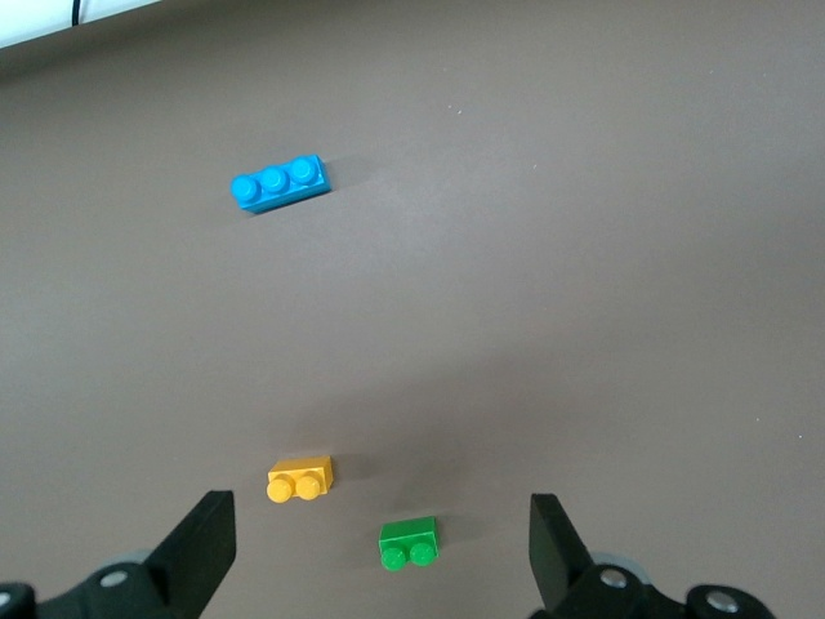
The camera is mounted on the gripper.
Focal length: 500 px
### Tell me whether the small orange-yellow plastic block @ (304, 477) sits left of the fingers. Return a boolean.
True

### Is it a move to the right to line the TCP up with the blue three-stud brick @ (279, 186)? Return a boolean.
False

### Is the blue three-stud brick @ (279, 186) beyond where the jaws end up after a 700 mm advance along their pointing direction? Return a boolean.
False

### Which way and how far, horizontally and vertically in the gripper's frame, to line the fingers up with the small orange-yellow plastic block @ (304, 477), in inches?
left 4.3, then down 5.6

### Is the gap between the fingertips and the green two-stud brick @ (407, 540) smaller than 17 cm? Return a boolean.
False

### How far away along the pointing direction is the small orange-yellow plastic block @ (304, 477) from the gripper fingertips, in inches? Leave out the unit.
14.0

